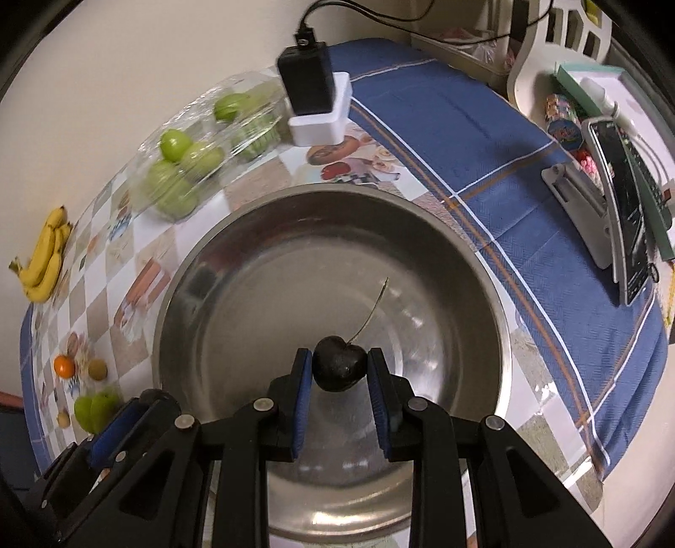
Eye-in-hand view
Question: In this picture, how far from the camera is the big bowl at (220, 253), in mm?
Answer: 177

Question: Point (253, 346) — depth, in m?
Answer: 0.175

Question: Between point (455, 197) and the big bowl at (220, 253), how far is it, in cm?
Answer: 18.7

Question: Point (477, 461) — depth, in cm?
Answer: 6.1

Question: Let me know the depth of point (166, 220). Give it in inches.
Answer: 9.2

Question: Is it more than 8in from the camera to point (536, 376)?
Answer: No.

